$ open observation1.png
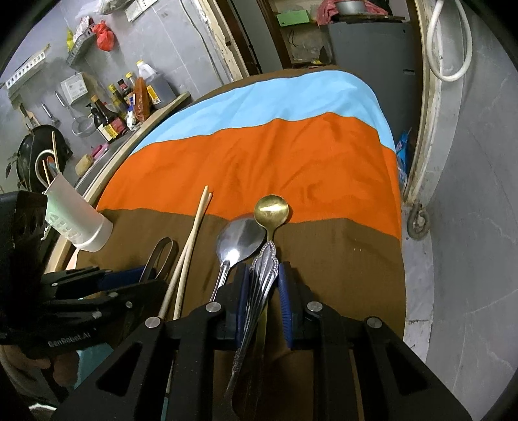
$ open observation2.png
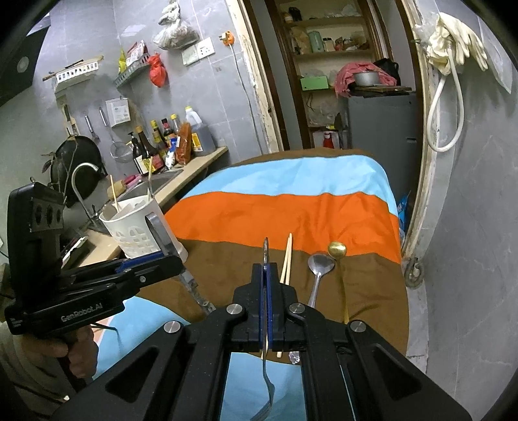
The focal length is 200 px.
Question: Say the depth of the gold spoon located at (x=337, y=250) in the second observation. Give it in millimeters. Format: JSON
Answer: {"result_mm": 267}

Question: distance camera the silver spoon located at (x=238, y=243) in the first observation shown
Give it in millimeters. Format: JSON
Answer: {"result_mm": 147}

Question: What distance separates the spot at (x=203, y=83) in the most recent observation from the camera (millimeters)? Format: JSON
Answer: {"result_mm": 730}

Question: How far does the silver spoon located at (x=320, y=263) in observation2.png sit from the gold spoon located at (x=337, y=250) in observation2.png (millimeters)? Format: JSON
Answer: {"result_mm": 32}

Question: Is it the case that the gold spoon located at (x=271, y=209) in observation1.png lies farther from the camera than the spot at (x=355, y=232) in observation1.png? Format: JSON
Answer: {"result": true}

